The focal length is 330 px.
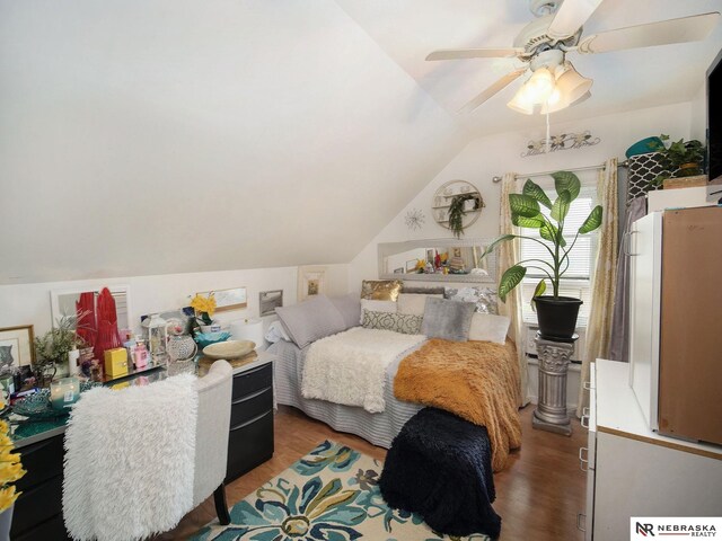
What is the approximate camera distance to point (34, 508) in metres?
1.30

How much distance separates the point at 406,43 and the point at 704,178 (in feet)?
5.98

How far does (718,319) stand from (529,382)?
249cm

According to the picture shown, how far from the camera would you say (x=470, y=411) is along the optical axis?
6.57 feet

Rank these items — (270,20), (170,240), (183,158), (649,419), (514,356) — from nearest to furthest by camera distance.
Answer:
(649,419)
(270,20)
(183,158)
(170,240)
(514,356)

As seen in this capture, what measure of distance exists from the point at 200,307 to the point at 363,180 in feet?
5.46

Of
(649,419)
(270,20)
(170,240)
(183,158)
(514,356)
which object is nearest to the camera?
(649,419)

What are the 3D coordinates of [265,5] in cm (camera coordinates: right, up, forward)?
(-38, 105, 132)

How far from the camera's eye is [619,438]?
3.77 ft

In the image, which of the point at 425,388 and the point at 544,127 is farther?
the point at 544,127

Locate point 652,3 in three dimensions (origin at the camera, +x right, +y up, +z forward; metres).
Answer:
(1.29, 1.18, 1.47)

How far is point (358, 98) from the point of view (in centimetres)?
203

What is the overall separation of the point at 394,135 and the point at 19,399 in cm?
265

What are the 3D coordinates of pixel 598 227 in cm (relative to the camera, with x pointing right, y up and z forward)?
(193, 35, 270)

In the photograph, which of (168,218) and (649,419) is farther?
(168,218)

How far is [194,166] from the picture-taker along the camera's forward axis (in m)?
1.80

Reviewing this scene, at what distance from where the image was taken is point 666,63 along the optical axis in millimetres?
2014

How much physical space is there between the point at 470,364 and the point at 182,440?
1837mm

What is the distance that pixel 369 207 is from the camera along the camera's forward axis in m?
3.36

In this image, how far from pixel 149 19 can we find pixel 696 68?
2999 millimetres

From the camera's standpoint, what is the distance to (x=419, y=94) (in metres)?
2.29

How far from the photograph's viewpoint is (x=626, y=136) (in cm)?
278

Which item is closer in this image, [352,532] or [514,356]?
[352,532]
